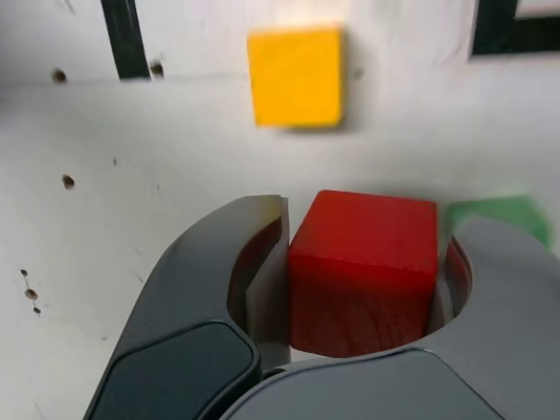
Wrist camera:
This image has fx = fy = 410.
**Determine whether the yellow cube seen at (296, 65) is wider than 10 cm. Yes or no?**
No

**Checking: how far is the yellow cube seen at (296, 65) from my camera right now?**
Roughly 7.1 in.

